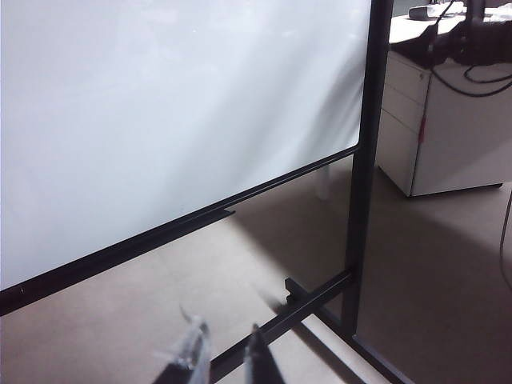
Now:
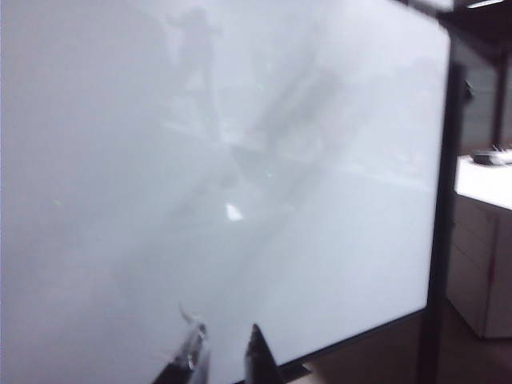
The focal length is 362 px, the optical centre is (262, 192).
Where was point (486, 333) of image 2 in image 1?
[413, 191]
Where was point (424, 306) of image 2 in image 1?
[356, 143]
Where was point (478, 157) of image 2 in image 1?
[414, 10]
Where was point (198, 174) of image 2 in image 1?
out of view
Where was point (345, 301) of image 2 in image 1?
[269, 135]
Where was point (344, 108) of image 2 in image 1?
out of view
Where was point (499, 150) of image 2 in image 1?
[437, 3]
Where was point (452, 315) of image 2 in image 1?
[383, 181]
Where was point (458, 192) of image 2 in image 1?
[394, 40]
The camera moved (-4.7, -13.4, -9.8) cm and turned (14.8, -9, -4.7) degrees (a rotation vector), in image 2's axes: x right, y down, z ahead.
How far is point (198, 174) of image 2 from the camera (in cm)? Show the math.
In image 1: out of view, so can't triangulate
Depth ≈ 46.9 cm
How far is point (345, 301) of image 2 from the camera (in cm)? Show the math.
In image 1: (269, 135)
Lens distortion: small
Corrected for the turn = (269, 135) rotated by (-14.8, 9, 4.7) degrees = (327, 232)
Disparity in y = 232 − 301 = -69 px
Pixels from centre = 232 − 192 = 40 px
Depth = (focal length × move down − pixels from centre × move ahead) / disparity = (362 × (-13.4) − 40 × (-9.8)) / (-69) = (-4850.8 − (-392)) / (-69) = -4458.8 / (-69) = 64.6 cm
